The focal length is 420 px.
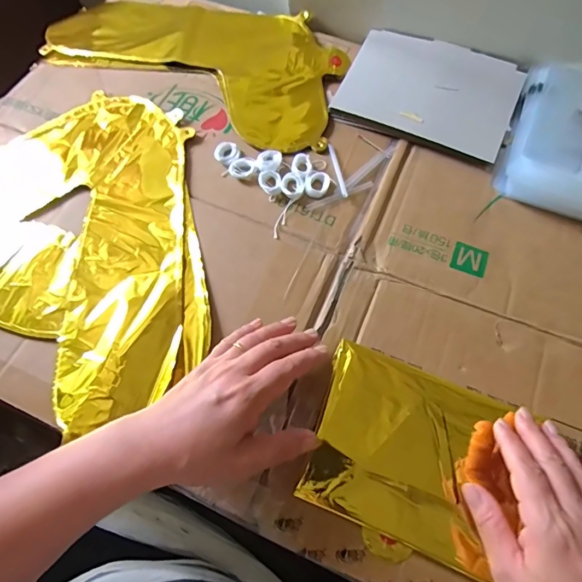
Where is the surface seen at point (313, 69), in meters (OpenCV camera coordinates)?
(0.029, -0.285, 0.541)

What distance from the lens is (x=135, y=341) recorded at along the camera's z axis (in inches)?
14.98

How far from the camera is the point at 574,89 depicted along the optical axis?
50.6cm

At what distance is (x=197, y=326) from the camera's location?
38.2 cm

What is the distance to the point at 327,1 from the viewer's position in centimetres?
60.7

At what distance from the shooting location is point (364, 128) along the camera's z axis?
1.642ft

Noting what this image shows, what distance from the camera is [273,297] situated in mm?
398

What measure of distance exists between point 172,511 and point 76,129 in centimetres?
45.1

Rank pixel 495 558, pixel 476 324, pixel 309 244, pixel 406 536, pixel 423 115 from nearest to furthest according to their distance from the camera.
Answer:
pixel 495 558 < pixel 406 536 < pixel 476 324 < pixel 309 244 < pixel 423 115

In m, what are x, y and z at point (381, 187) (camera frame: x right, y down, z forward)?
(0.099, -0.113, 0.459)

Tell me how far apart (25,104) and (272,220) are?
1.188ft

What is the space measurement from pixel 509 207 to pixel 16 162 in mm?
546

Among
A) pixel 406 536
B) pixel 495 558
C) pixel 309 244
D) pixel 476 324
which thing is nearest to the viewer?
pixel 495 558

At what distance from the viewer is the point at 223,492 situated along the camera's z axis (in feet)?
1.095

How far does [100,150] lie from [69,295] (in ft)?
0.604

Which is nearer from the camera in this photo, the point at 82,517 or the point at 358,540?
the point at 82,517

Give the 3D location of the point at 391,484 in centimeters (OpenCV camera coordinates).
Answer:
(7.8, 14.9, 32.1)

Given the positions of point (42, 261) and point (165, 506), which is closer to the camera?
point (42, 261)

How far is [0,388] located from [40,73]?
16.58 inches

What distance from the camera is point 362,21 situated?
64.1 cm

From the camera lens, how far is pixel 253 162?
18.29 inches

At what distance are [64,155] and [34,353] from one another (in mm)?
242

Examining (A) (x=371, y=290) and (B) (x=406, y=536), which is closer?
(B) (x=406, y=536)
